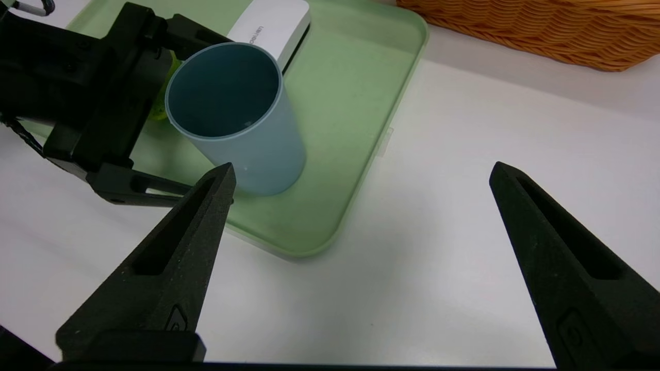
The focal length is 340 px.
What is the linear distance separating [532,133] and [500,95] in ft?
0.15

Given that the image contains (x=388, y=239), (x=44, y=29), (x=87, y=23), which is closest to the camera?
(x=44, y=29)

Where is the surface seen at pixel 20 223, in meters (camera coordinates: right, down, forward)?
(-0.282, 0.033, 0.300)

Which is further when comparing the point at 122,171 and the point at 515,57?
the point at 515,57

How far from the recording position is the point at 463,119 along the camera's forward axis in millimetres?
298

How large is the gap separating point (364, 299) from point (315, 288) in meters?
0.04

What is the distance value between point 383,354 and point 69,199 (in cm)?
30.6

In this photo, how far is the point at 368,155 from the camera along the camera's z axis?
0.29 metres

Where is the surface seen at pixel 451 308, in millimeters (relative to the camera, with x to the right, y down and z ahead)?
(86, 87, 240)

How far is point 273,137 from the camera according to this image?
0.21 metres

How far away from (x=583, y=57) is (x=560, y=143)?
0.08 m

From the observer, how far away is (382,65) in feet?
1.07

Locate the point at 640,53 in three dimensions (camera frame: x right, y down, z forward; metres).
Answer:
(0.248, -0.109, 0.268)

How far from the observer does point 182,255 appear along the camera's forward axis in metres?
0.08

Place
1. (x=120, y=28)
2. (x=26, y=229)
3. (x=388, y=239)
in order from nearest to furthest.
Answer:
(x=120, y=28)
(x=388, y=239)
(x=26, y=229)

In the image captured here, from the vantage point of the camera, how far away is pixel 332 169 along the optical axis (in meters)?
0.29

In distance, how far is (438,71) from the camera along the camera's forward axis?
0.32m

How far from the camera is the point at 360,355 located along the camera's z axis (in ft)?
0.77

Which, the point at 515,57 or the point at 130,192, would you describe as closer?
the point at 130,192

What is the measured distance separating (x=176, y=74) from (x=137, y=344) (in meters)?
0.19

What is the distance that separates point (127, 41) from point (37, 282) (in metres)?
0.22

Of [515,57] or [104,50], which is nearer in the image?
[104,50]

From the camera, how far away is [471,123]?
0.30 m
